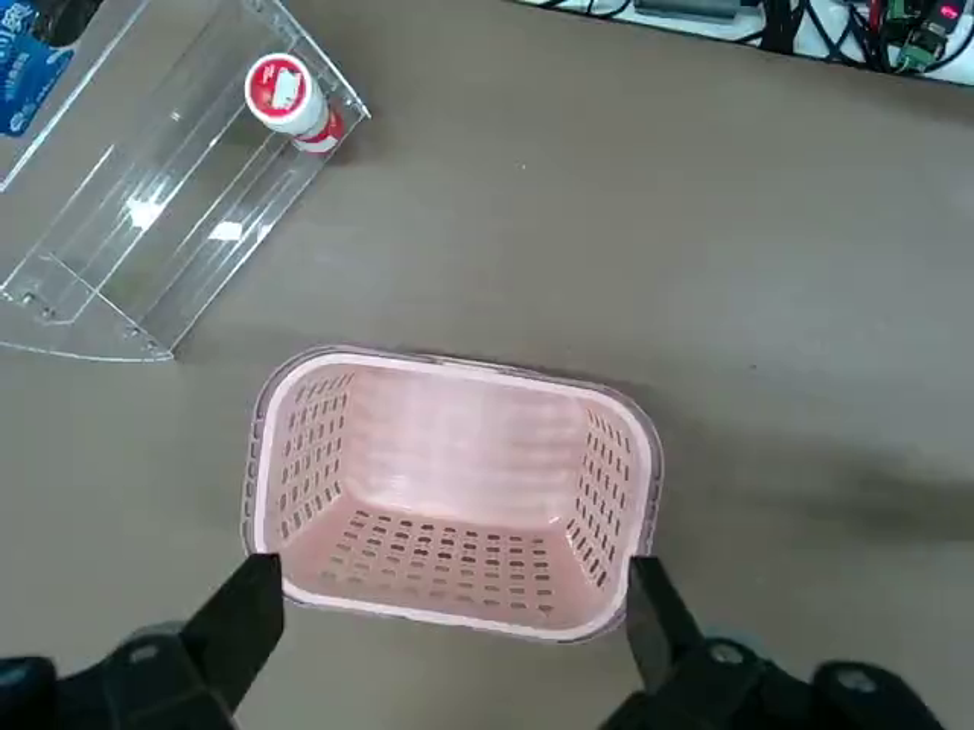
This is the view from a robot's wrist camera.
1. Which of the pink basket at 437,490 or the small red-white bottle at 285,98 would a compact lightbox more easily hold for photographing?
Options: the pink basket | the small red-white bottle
the small red-white bottle
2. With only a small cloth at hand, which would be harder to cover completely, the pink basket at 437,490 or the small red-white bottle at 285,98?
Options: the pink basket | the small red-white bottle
the pink basket
